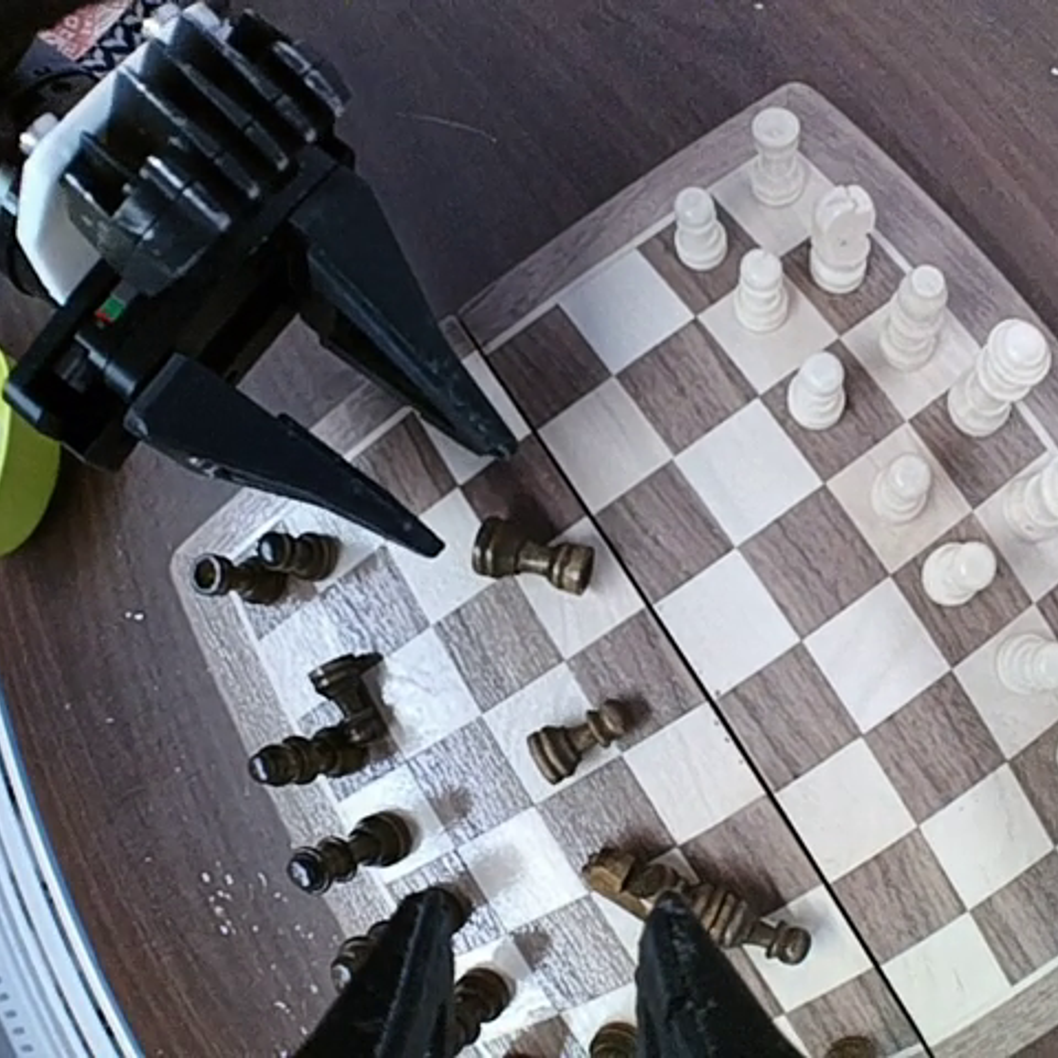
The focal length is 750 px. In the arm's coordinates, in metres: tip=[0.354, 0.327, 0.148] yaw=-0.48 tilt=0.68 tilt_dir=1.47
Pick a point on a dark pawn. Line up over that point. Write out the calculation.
Dark pawn: at (380, 838)
Spot straight below the gripper: (658, 799)
Gap right in the picture ≈ -0.080 m
Gap up in the picture ≈ -0.012 m
Picture right, in the arm's axes = (cos(yaw), sin(yaw)) = (cos(-0.48), sin(-0.48)) = (0.887, -0.462)
Picture up, in the arm's axes = (-sin(yaw), cos(yaw)) = (0.462, 0.887)
Move = gap right · picture right + gap up · picture up = -0.080 · (0.887, -0.462) + (-0.012) · (0.462, 0.887) = (-0.077, 0.026) m
Target = tip + move = (0.354, 0.327) + (-0.077, 0.026) = (0.277, 0.353) m
Length of the move = √((-0.077)² + 0.026²) = 0.081 m
Lined up already (within 0.02 m)? 0.081 ≥ 0.02, so no
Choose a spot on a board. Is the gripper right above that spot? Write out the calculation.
Board: at (832, 754)
Spot straight below the gripper: (658, 799)
Gap right in the picture ≈ 0.047 m
Gap up in the picture ≈ 0.011 m
Picture right, in the arm's axes = (cos(yaw), sin(yaw)) = (cos(-0.48), sin(-0.48)) = (0.887, -0.462)
Picture up, in the arm's axes = (-sin(yaw), cos(yaw)) = (0.462, 0.887)
Move = gap right · picture right + gap up · picture up = 0.047 · (0.887, -0.462) + 0.011 · (0.462, 0.887) = (0.047, -0.012) m
Target = tip + move = (0.354, 0.327) + (0.047, -0.012) = (0.401, 0.315) m
Length of the move = √(0.047² + (-0.012)²) = 0.049 m
Lined up (within 0.02 m)? 0.049 ≥ 0.02, so no
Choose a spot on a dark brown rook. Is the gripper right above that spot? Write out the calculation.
Dark brown rook: at (503, 552)
Spot straight below the gripper: (658, 799)
Gap right in the picture ≈ -0.038 m
Gap up in the picture ≈ 0.069 m
Picture right, in the arm's axes = (cos(yaw), sin(yaw)) = (cos(-0.48), sin(-0.48)) = (0.887, -0.462)
Picture up, in the arm's axes = (-sin(yaw), cos(yaw)) = (0.462, 0.887)
Move = gap right · picture right + gap up · picture up = -0.038 · (0.887, -0.462) + 0.069 · (0.462, 0.887) = (-0.002, 0.079) m
Target = tip + move = (0.354, 0.327) + (-0.002, 0.079) = (0.352, 0.406) m
Length of the move = √((-0.002)² + 0.079²) = 0.079 m
Lined up (within 0.02 m)? 0.079 ≥ 0.02, so no
